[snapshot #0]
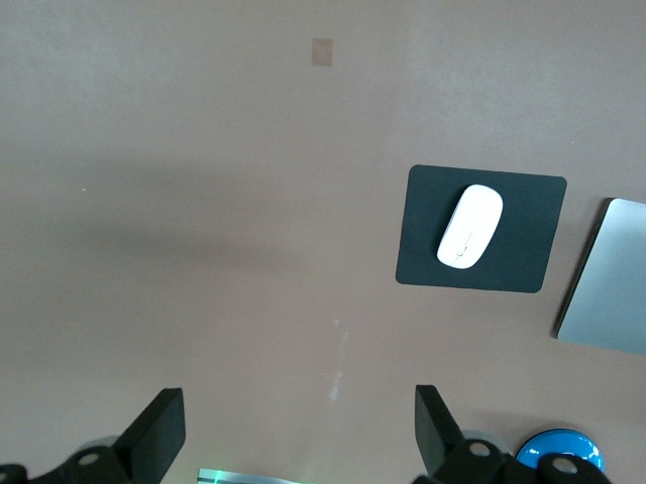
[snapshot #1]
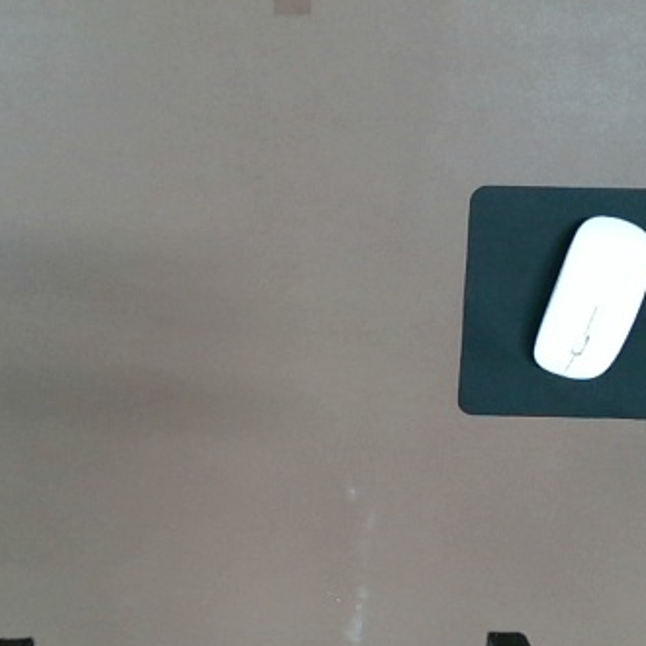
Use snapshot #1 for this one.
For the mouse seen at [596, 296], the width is 6 cm.
